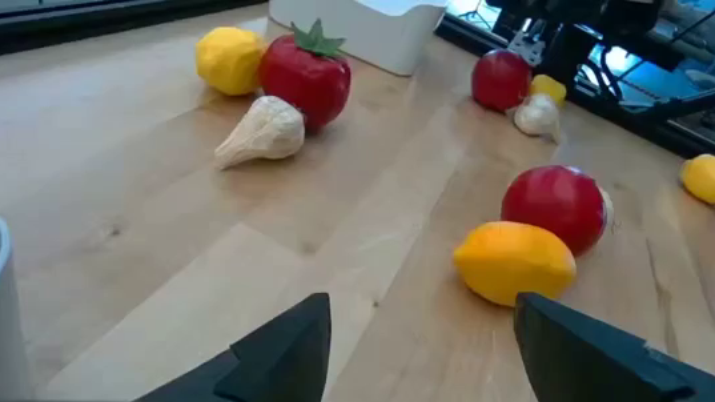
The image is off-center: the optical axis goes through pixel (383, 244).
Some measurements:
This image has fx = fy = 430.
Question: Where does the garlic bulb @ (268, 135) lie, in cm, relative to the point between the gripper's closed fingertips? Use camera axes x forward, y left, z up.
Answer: (16.6, 8.3, 8.9)

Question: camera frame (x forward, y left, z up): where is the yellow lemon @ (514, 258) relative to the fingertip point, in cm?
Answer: (13.1, -6.3, 1.1)

